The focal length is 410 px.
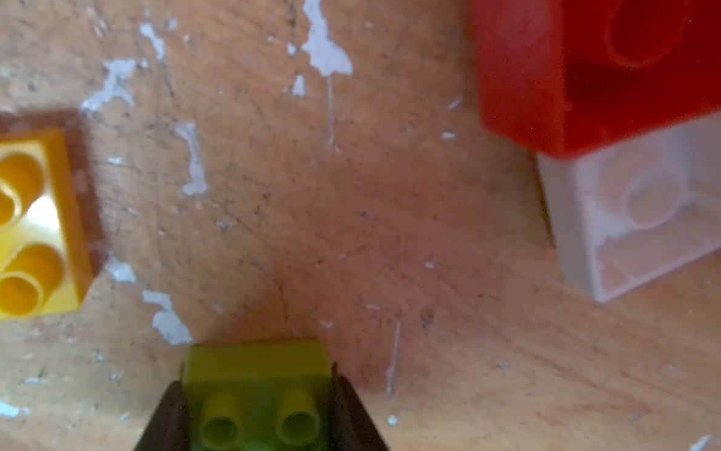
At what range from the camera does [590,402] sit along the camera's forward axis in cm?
13.8

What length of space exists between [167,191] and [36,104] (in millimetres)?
28

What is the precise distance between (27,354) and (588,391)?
0.143m

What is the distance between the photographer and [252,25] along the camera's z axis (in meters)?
0.069

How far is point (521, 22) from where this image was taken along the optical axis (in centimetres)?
6.7

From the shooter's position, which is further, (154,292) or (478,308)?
(478,308)

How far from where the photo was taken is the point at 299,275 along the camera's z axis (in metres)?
0.093

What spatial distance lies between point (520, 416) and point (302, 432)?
6.8cm

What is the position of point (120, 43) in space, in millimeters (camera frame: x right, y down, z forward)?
(-42, -30, 62)

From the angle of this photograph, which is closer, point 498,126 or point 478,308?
point 498,126

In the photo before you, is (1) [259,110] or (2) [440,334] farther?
(2) [440,334]

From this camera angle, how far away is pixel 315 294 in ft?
0.317

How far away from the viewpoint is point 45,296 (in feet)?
0.215

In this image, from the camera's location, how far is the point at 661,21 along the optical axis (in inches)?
2.78

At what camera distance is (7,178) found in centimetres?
5.6

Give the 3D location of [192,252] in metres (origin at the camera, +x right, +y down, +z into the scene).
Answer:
(-0.036, 0.005, 0.083)

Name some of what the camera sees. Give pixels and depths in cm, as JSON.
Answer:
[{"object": "lime brick", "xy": [258, 445], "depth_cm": 9.2}, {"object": "red brick", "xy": [618, 13], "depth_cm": 7.0}]
